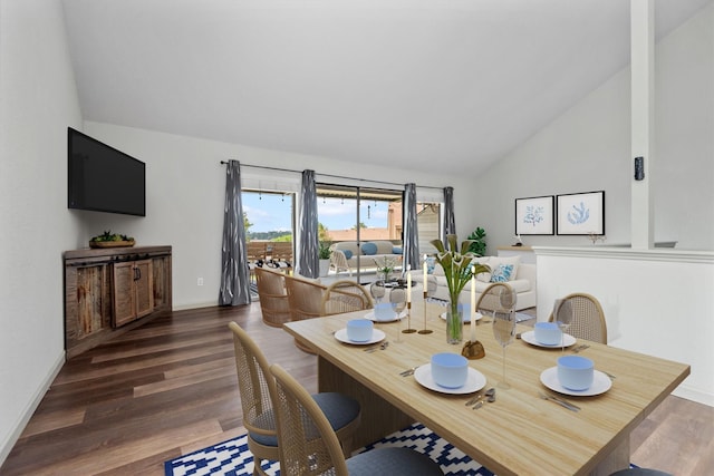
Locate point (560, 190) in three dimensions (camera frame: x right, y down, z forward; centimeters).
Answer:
(392, -92, 660)

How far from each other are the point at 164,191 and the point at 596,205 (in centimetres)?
702

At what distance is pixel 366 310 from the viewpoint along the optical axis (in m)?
2.06

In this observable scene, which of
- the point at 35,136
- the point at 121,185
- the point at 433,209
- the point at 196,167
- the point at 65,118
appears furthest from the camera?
the point at 433,209

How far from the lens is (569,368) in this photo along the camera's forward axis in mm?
978

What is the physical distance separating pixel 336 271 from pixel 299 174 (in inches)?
110

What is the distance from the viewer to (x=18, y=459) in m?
1.68

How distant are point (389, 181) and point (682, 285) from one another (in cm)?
513

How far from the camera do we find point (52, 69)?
2684mm

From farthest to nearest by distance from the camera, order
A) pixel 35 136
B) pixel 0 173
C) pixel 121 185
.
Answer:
pixel 121 185
pixel 35 136
pixel 0 173

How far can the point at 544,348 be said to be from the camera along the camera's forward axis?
4.42ft

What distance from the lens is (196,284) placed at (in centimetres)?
491

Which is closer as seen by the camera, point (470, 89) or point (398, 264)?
point (470, 89)

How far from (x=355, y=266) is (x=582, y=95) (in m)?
5.47

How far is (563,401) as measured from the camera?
3.06 feet

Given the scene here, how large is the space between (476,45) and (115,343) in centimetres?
534

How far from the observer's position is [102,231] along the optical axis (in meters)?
4.32

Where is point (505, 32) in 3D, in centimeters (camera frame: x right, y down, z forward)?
(187, -258, 431)

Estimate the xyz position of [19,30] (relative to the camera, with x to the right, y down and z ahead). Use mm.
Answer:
(-1909, -1174, 1939)

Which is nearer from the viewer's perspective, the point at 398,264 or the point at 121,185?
the point at 121,185

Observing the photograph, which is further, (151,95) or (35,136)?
(151,95)

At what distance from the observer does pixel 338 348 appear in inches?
54.7

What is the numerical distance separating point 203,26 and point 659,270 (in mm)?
4419
